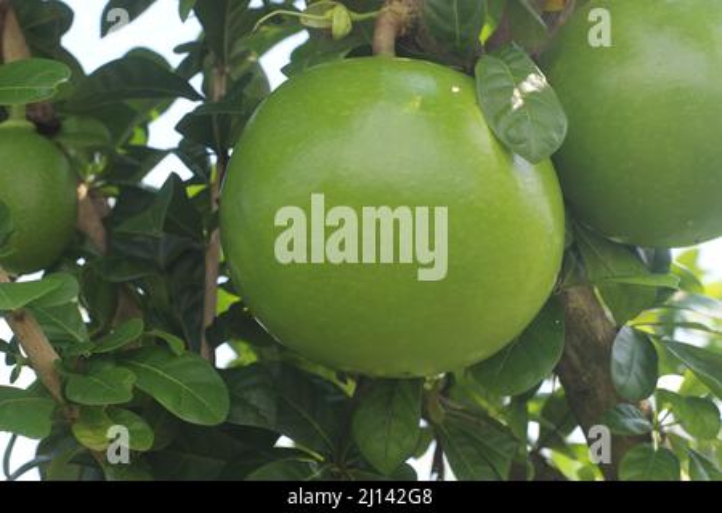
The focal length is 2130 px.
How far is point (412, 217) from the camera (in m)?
1.041
